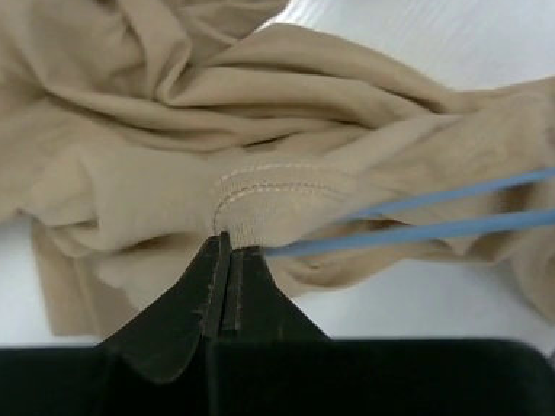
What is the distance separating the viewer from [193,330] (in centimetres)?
8.6

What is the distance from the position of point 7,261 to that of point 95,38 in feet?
0.512

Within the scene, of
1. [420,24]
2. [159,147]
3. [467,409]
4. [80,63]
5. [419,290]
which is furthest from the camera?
[419,290]

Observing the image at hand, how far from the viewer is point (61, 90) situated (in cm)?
28.4

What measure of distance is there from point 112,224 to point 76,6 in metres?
0.111

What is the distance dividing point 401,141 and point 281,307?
0.204 meters

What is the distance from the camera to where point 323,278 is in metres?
0.335

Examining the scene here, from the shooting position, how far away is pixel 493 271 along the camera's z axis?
0.381 m

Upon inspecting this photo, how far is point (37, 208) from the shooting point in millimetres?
308

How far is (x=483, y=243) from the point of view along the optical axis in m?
0.346

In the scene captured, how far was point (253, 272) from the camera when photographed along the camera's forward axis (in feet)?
0.382

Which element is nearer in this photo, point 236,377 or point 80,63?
point 236,377

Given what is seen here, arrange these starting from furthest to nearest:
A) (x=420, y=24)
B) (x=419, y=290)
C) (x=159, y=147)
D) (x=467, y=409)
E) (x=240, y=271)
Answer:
1. (x=419, y=290)
2. (x=420, y=24)
3. (x=159, y=147)
4. (x=240, y=271)
5. (x=467, y=409)

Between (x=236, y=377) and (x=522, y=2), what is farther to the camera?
(x=522, y=2)

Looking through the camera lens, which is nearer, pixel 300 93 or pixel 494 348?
pixel 494 348

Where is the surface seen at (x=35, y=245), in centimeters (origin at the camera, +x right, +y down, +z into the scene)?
(-14.8, 2.3, 34.5)

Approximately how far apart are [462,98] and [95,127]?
221 mm

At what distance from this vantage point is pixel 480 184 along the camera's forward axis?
302 millimetres

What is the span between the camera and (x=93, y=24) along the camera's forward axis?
27.5 centimetres

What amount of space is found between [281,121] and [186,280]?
0.214 m

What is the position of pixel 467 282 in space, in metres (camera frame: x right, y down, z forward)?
(0.124, 0.049, 0.381)

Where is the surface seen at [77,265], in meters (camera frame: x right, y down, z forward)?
(-0.122, 0.035, 0.346)

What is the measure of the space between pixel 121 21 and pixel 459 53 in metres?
0.207
